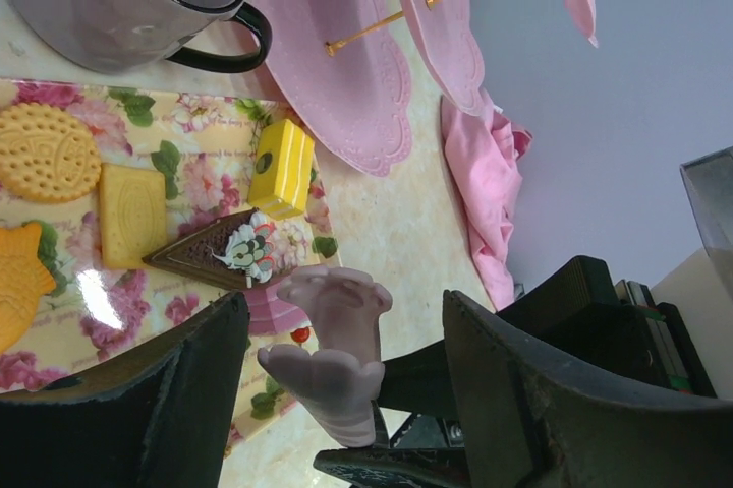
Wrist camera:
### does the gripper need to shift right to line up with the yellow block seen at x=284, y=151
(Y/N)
N

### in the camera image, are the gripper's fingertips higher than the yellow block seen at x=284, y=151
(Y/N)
N.

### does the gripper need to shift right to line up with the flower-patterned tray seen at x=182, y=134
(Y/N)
N

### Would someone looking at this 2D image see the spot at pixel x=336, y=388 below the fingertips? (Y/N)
Y.

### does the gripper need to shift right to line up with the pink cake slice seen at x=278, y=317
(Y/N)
N

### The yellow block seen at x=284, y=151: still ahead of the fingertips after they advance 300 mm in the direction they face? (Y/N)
N

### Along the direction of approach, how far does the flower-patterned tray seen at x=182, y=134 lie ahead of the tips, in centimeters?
Approximately 15.1 cm.

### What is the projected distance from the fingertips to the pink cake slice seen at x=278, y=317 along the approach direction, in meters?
Still 0.063 m.

